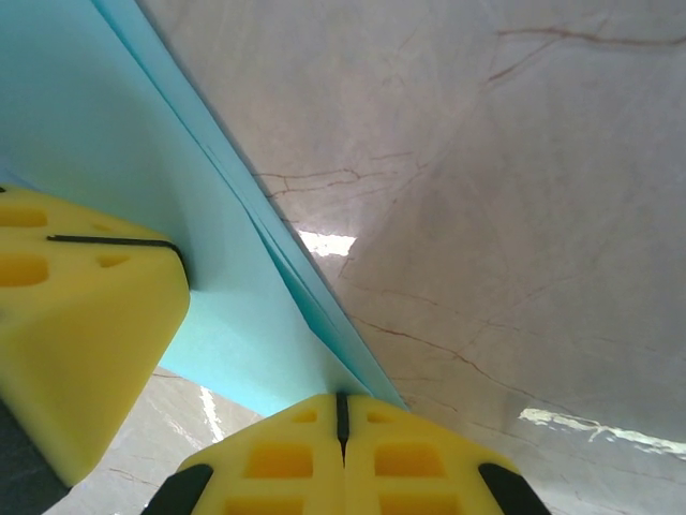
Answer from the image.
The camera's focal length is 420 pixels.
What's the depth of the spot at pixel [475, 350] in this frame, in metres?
0.073 metres

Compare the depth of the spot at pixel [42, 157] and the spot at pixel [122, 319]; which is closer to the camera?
the spot at pixel [122, 319]

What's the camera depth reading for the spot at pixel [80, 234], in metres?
0.077 metres

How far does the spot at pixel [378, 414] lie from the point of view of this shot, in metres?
0.079 metres

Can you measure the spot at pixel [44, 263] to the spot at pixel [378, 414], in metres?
0.063 metres

